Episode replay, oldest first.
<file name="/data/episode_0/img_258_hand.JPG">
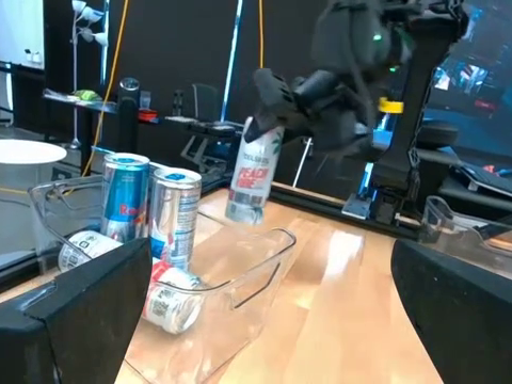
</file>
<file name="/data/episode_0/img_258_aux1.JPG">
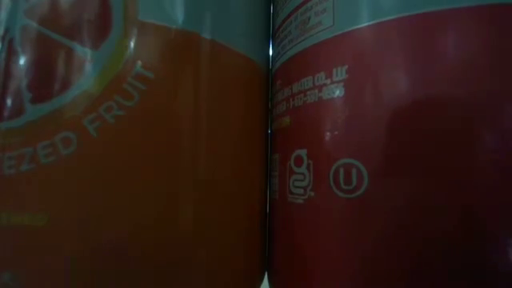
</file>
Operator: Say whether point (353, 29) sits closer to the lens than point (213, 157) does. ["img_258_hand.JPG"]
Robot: yep
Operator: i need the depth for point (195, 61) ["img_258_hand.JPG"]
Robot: 2762 millimeters
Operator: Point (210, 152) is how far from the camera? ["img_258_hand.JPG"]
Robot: 3068 millimeters
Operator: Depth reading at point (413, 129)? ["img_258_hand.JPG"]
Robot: 646 millimeters
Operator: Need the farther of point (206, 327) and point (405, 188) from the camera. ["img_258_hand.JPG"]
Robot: point (405, 188)
